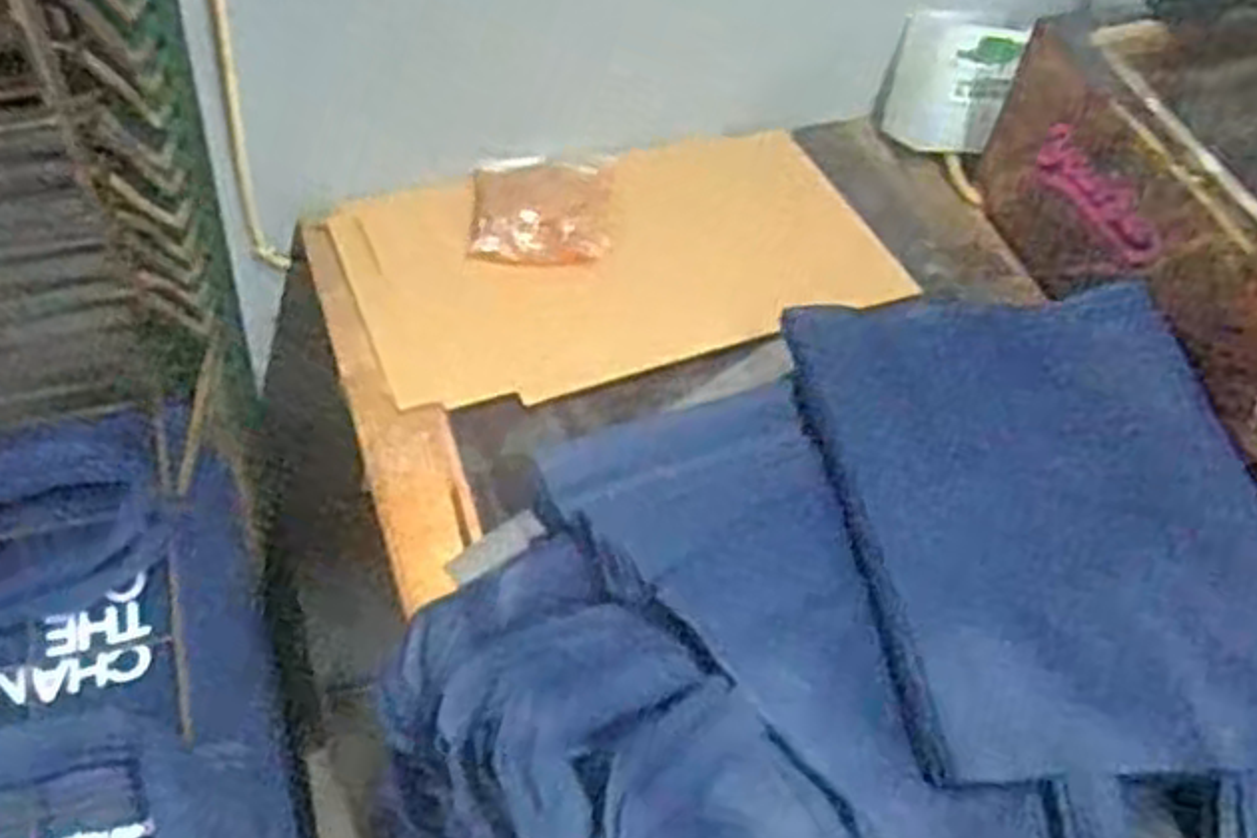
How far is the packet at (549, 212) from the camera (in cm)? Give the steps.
Edge pixels: (472, 211), (611, 211)
Physical size ≈ 10.9 cm
Size in the image = 611 - 472 = 139 px
Focal length ≈ 1280 px
Distance from the camera = focal length · physical size / size in the image = 1280 · 10.9 / 139 = 100.4 cm
